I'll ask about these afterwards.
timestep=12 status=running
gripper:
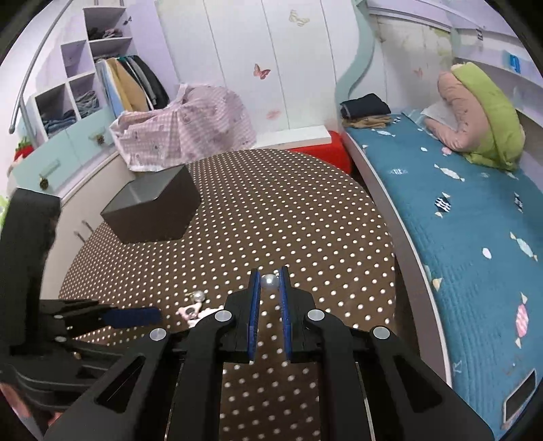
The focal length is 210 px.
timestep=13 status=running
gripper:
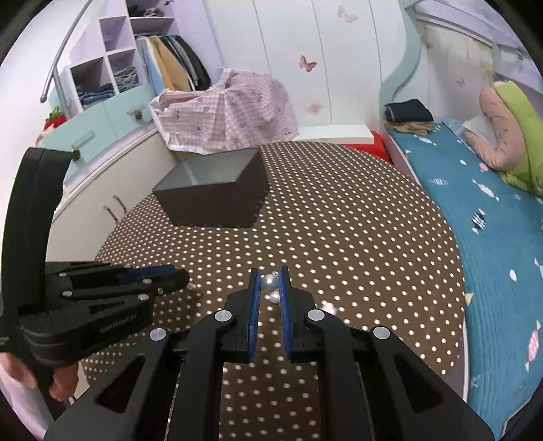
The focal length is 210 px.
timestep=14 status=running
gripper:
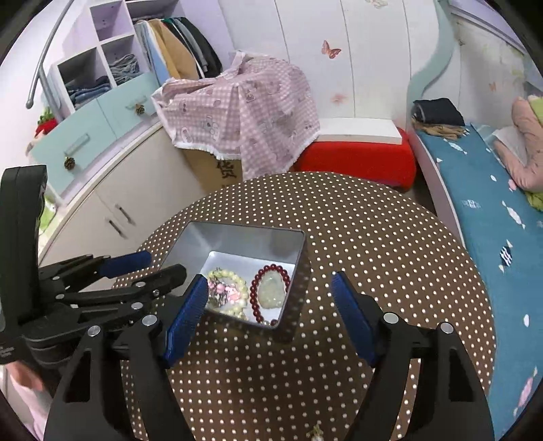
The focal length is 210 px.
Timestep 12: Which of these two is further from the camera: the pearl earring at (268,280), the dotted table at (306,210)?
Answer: The dotted table
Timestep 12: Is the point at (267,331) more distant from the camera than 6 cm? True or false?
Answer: True
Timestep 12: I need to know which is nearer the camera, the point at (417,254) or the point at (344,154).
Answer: The point at (417,254)
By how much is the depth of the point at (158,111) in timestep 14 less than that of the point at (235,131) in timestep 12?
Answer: 43.6 cm
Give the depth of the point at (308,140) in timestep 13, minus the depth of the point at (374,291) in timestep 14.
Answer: 108.2 cm
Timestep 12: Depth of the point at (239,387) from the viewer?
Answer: Approximately 12.4 cm
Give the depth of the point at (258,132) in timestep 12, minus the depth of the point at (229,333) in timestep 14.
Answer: 135.6 cm
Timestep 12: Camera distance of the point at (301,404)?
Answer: Approximately 10.6 cm
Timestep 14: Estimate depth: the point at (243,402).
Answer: Approximately 15.5 cm
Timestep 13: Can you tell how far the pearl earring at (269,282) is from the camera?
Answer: Approximately 13.2 cm
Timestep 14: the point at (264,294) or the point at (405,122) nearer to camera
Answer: The point at (264,294)
